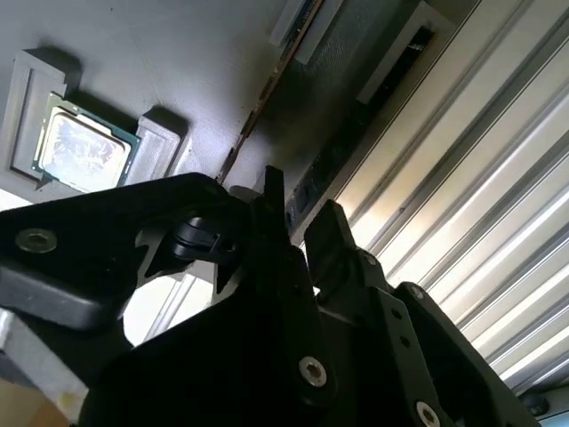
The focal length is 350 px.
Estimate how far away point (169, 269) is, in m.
0.109
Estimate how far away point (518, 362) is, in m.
0.231
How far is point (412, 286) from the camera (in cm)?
11.2
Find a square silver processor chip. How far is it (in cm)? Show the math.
Location: (82, 155)
Edge pixels: (44, 139), (123, 168)
Span in pixels = sqrt((123 - 44)^2 + (168 - 139)^2) = 84 px
Real span ≈ 3.3 cm
Depth = focal length * real span / span in pixels = 350 * 3.3 / 84 = 13.8 cm
